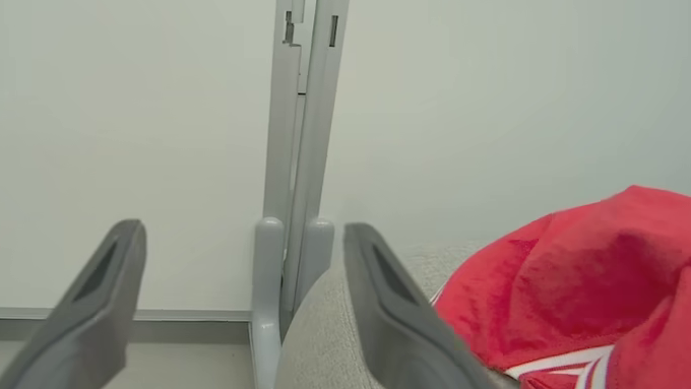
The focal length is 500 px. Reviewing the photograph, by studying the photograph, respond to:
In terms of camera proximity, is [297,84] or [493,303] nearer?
[493,303]

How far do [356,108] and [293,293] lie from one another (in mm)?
272

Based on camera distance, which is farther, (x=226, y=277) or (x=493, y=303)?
(x=226, y=277)

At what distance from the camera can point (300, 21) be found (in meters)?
0.582

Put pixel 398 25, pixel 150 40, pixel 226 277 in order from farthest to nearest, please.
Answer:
1. pixel 226 277
2. pixel 398 25
3. pixel 150 40

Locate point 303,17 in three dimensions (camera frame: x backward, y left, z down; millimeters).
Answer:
(-582, 49, -205)

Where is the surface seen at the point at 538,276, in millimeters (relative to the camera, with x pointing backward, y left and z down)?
(-293, -99, 44)

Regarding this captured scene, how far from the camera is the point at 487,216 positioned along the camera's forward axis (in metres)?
0.744

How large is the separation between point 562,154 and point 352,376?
52.1 centimetres

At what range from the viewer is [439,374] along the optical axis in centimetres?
7.7

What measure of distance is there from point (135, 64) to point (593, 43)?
0.549 m

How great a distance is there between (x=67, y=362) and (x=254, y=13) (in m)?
0.552

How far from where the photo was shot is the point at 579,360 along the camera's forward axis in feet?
0.889

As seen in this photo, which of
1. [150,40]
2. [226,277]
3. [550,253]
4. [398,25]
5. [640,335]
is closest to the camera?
[640,335]

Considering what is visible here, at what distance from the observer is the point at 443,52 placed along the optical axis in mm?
636

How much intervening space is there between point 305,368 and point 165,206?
1.172ft

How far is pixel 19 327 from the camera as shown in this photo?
2.290 feet

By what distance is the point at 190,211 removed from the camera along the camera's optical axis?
641mm

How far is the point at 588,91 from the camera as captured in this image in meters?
0.700

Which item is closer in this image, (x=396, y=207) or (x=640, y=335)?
(x=640, y=335)

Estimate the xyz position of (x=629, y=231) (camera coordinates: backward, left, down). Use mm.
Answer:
(-257, -124, 17)

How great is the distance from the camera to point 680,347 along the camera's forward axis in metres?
0.224

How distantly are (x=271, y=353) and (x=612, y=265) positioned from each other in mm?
483
